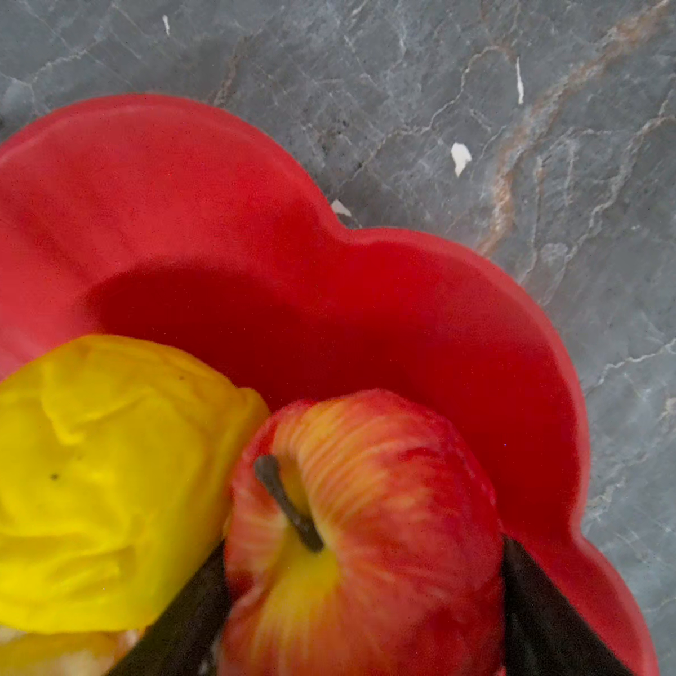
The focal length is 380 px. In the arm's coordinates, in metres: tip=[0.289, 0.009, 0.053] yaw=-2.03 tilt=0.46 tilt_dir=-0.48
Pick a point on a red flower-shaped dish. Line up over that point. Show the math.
Red flower-shaped dish: pixel (141, 221)
Going straight down, the gripper lands at: (371, 554)
Gap right in the image ≈ -0.061 m
Gap up in the image ≈ 0.080 m
Image right, in the arm's axes = (cos(yaw), sin(yaw)) = (cos(-2.03), sin(-2.03)) = (-0.443, -0.896)
Image up, in the arm's axes = (-sin(yaw), cos(yaw)) = (0.896, -0.443)
Move = gap right × image right + gap up × image up = -0.061 × (-0.443, -0.896) + 0.080 × (0.896, -0.443) = (0.099, 0.019) m
Target = tip + move = (0.289, 0.009) + (0.099, 0.019) = (0.388, 0.028) m
Distance to move = √(0.099² + 0.019²) = 0.101 m
Lined up to begin with (within 0.02 m)? 0.101 ≥ 0.02, so no
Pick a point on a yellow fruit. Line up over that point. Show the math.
Yellow fruit: pixel (81, 475)
Going straight down, the gripper lands at: (371, 554)
Gap right in the image ≈ -0.061 m
Gap up in the image ≈ 0.024 m
Image right, in the arm's axes = (cos(yaw), sin(yaw)) = (cos(-2.03), sin(-2.03)) = (-0.443, -0.896)
Image up, in the arm's axes = (-sin(yaw), cos(yaw)) = (0.896, -0.443)
Move = gap right × image right + gap up × image up = -0.061 × (-0.443, -0.896) + 0.024 × (0.896, -0.443) = (0.049, 0.044) m
Target = tip + move = (0.289, 0.009) + (0.049, 0.044) = (0.338, 0.053) m
Distance to move = √(0.049² + 0.044²) = 0.066 m
Lined up to begin with (within 0.02 m)? 0.066 ≥ 0.02, so no
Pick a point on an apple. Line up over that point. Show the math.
Apple: pixel (367, 541)
Going straight down, the gripper lands at: (371, 554)
Gap right in the image ≈ -0.001 m
Gap up in the image ≈ 0.015 m
Image right, in the arm's axes = (cos(yaw), sin(yaw)) = (cos(-2.03), sin(-2.03)) = (-0.443, -0.896)
Image up, in the arm's axes = (-sin(yaw), cos(yaw)) = (0.896, -0.443)
Move = gap right × image right + gap up × image up = -0.001 × (-0.443, -0.896) + 0.015 × (0.896, -0.443) = (0.014, -0.006) m
Target = tip + move = (0.289, 0.009) + (0.014, -0.006) = (0.303, 0.003) m
Distance to move = √(0.014² + (-0.006)²) = 0.015 m
Lined up to begin with (within 0.02 m)? 0.015 < 0.02, so yes
